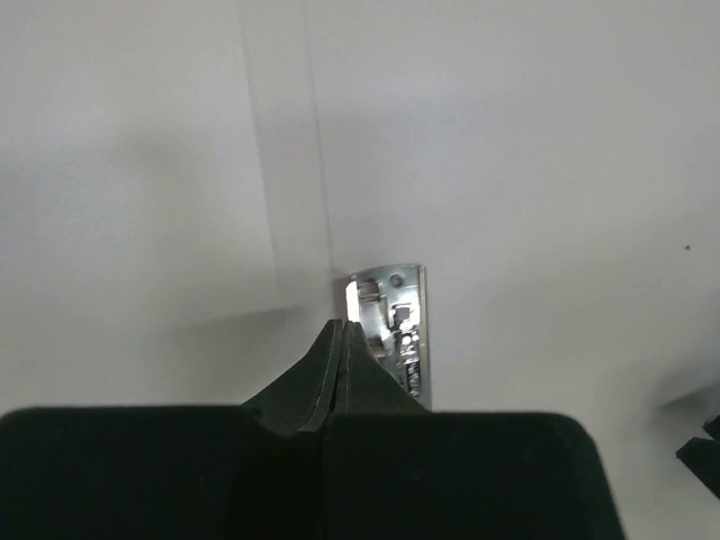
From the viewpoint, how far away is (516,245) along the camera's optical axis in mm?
190

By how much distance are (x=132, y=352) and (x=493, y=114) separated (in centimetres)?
16.6

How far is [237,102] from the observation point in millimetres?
152

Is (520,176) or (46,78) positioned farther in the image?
(520,176)

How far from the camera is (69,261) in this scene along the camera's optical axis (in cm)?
14.9

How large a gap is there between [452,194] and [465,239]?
0.020 metres

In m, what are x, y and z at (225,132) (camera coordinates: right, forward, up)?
(-0.048, 0.153, 0.050)

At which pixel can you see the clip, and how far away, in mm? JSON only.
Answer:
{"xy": [395, 325], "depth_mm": 182}

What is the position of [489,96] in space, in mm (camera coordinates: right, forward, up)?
(50, 174, 71)

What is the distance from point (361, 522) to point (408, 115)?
0.523 feet

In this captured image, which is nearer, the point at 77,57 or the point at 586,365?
the point at 77,57

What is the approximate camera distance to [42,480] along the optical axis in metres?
0.031

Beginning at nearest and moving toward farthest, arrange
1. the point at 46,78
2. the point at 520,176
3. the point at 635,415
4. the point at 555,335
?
1. the point at 46,78
2. the point at 520,176
3. the point at 555,335
4. the point at 635,415

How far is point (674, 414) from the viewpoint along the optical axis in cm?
23.5

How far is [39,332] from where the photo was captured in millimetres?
151

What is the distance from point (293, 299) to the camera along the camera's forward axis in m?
0.171

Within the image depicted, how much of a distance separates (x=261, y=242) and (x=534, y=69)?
129 mm

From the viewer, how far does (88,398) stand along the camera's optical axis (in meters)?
0.159
